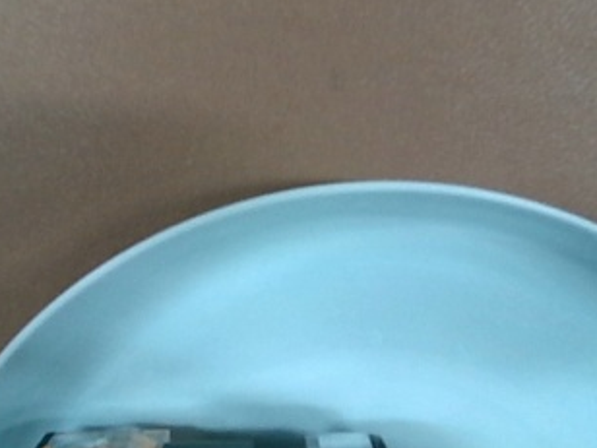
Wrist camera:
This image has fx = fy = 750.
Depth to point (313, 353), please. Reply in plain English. It's about 15.2 centimeters away.
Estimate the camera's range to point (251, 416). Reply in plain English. Close to 15.4 centimeters.
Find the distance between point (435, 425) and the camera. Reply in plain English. 15.5 centimeters.
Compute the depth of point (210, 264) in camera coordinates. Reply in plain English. Around 14.5 centimeters.
